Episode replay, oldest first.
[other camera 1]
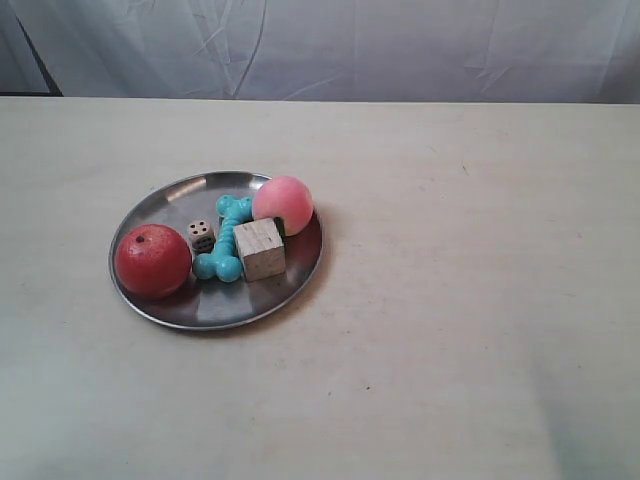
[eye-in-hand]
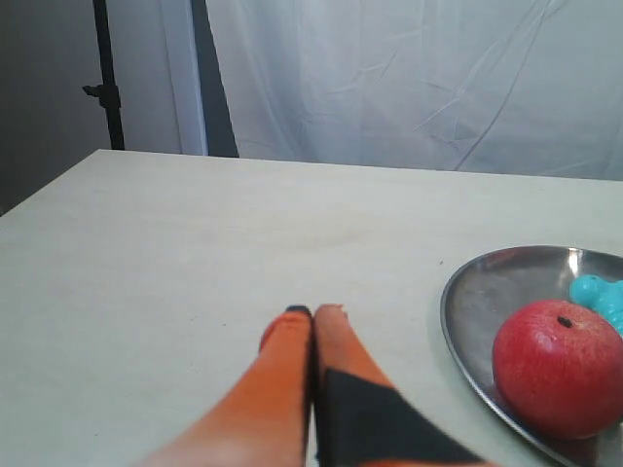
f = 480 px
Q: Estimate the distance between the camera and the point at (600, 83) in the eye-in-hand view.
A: Approx. 720 millimetres.
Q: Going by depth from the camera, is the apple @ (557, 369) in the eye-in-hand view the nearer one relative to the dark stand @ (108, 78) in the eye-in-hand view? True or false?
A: True.
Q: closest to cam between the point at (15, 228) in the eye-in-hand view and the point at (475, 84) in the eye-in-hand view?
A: The point at (15, 228) in the eye-in-hand view.
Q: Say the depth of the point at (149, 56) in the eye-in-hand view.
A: Approx. 1043 millimetres.
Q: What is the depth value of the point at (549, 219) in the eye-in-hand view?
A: Approx. 561 millimetres.
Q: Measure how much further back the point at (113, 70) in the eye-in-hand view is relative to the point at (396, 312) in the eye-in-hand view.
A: Approx. 368 millimetres.
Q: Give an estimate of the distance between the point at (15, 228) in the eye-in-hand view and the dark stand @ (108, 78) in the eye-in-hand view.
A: Approx. 338 millimetres.
